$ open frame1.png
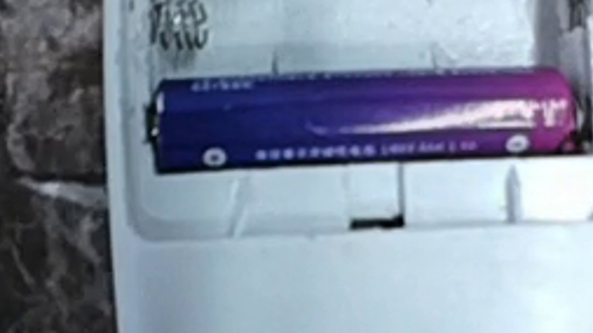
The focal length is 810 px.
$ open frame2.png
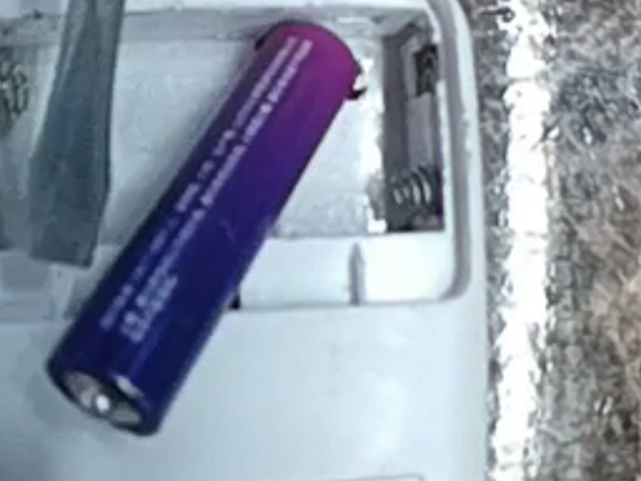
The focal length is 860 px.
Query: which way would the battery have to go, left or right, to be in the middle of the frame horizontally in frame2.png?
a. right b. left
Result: a. right
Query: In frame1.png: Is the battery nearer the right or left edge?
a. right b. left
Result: a. right
